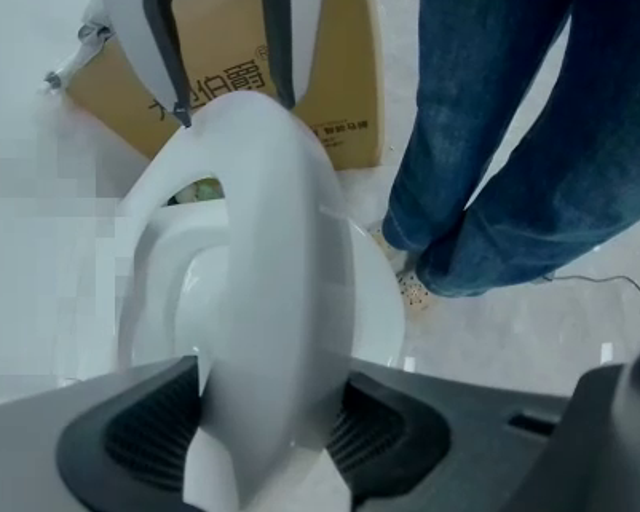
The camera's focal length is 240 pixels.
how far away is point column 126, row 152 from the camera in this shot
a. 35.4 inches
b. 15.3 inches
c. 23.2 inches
c
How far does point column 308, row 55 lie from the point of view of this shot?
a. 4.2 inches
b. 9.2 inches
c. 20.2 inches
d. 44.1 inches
a
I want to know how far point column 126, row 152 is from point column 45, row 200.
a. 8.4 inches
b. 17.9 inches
b
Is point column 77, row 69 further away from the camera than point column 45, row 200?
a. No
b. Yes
b
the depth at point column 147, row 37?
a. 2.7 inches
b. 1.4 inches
a
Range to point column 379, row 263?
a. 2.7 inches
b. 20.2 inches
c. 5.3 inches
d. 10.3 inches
d
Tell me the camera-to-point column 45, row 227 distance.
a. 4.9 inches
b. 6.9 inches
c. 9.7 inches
c
